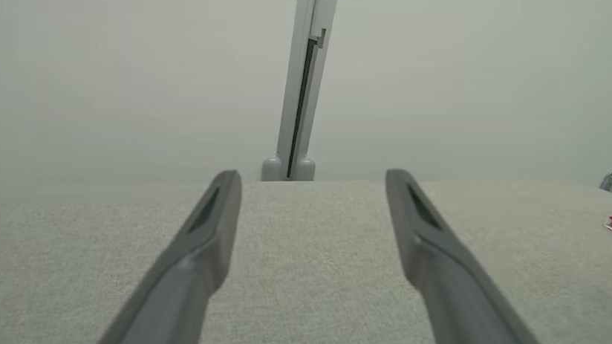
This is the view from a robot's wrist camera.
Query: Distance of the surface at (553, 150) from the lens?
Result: about 94.9 cm
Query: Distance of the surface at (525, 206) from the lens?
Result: about 46.1 cm
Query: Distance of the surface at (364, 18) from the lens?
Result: about 66.0 cm
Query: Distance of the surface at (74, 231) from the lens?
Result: about 30.0 cm
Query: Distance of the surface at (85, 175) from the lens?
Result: about 67.9 cm
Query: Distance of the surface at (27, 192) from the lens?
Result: about 35.4 cm
